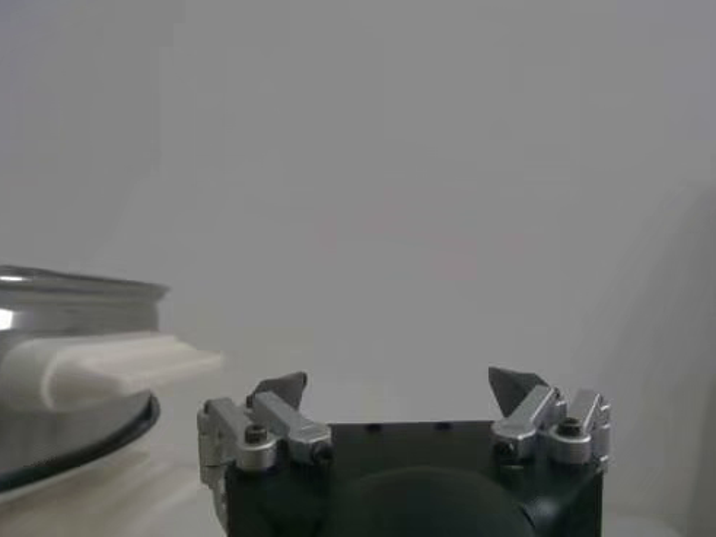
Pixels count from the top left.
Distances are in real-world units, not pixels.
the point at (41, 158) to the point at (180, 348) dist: 49.8cm
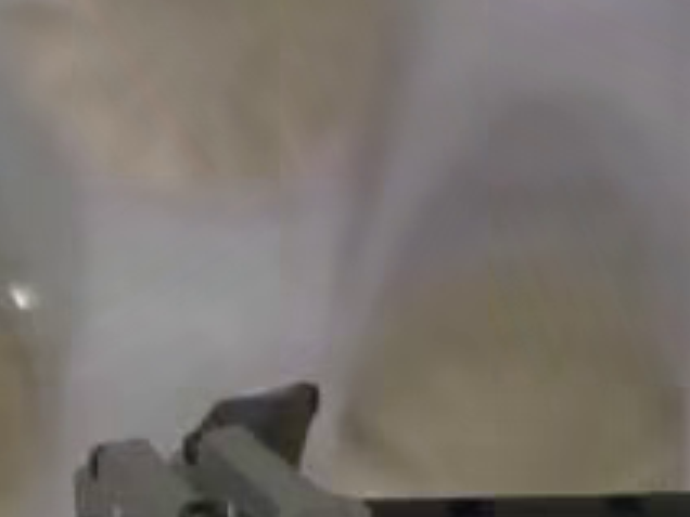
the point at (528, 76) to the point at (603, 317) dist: 6.0cm
